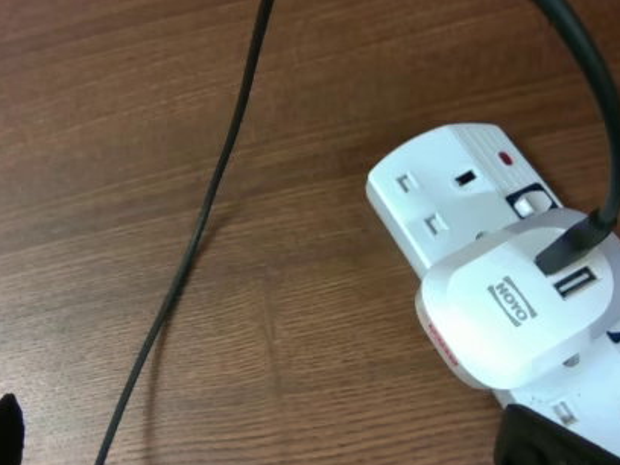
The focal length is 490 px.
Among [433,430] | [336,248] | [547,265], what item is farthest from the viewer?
[336,248]

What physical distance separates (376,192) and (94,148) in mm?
162

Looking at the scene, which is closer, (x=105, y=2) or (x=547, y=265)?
(x=547, y=265)

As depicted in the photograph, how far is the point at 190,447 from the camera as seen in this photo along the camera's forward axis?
220 millimetres

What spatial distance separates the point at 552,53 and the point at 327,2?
0.12 metres

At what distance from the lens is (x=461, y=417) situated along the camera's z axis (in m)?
0.21

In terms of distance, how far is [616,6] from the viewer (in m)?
0.27

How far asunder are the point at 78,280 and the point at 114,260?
2.2 centimetres

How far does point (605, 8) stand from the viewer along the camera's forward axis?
0.873ft

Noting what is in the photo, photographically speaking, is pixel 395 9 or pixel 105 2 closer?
pixel 395 9

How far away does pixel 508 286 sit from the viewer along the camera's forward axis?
17.3 centimetres

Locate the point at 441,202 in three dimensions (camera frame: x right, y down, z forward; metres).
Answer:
(0.055, -0.012, 0.216)

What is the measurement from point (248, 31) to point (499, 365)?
8.69 inches

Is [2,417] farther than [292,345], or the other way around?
[292,345]

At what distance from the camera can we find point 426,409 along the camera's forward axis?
0.714 feet

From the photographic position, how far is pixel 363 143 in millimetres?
257

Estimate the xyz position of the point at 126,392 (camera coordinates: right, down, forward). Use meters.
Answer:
(-0.089, 0.078, 0.229)

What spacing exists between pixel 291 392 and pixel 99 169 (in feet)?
0.53

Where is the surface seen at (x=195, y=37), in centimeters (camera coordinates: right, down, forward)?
(-6.8, -11.5, 28.7)

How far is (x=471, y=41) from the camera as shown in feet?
0.88

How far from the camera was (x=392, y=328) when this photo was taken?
229 millimetres

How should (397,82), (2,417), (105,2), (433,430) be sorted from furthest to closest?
(105,2)
(397,82)
(433,430)
(2,417)

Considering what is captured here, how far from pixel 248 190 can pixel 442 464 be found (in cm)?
15.5
